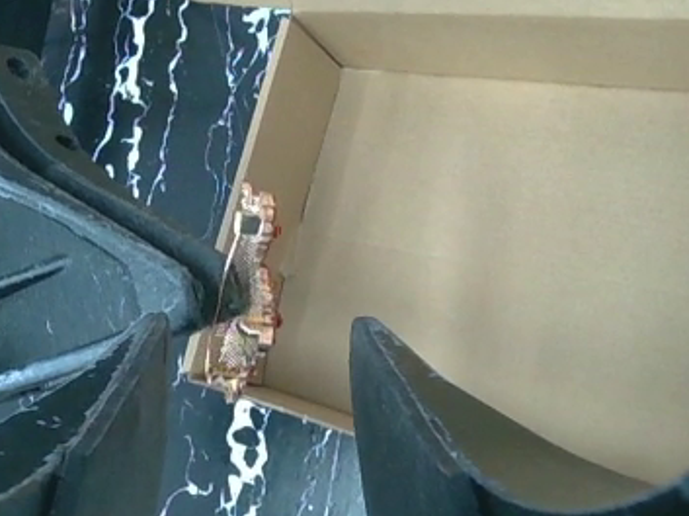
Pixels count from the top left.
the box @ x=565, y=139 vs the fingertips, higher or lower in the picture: Higher
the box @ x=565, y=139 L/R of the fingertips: Right
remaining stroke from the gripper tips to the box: 0.179 meters
